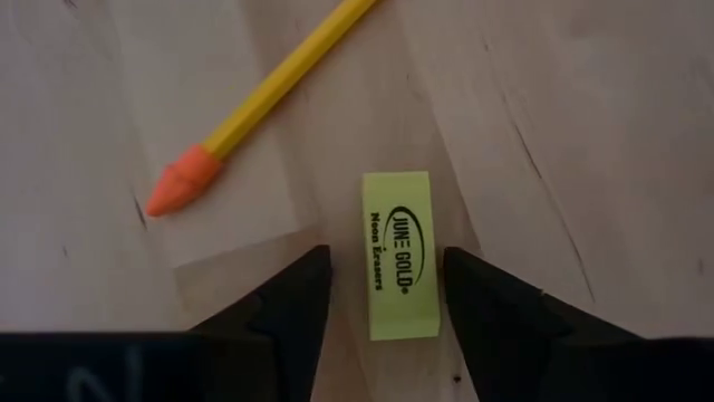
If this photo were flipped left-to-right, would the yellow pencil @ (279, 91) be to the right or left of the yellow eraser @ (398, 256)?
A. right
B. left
A
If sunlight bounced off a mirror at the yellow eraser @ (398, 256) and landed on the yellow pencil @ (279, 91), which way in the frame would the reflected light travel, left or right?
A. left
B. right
A
